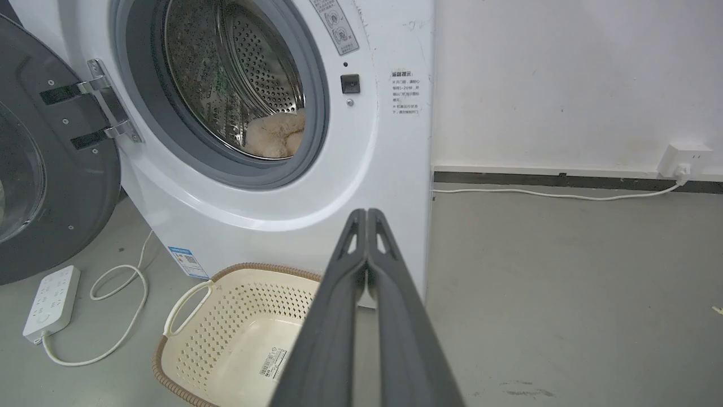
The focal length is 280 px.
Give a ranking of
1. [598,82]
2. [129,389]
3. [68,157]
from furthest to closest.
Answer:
[598,82], [129,389], [68,157]

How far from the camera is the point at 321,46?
319 millimetres

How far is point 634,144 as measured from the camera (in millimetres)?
739

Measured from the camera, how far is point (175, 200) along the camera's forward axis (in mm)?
537

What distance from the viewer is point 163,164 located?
51.3 cm

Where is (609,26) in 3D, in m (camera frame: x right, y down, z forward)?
(0.586, -0.402, 0.610)

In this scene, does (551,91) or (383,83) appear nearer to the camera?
(383,83)

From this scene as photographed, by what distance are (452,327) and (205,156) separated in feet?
1.931

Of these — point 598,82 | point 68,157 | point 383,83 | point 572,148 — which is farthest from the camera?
point 572,148

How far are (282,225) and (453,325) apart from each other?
1.331 feet

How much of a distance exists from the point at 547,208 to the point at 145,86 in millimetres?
996

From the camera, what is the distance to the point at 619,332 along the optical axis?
513mm

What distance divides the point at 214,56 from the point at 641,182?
3.899ft

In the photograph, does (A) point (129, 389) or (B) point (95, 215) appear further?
(A) point (129, 389)

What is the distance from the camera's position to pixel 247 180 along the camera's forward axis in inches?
18.86

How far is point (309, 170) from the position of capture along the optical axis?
0.435m

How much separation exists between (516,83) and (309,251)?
2.273ft

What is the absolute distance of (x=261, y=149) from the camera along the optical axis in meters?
0.584

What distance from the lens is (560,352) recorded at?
0.504 m

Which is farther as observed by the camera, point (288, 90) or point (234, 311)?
point (288, 90)

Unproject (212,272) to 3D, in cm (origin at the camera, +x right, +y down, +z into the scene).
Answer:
(-35.6, 17.6, 67.2)

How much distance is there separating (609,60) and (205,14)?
0.917 meters

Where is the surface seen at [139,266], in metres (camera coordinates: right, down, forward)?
(-0.654, 0.199, 0.814)
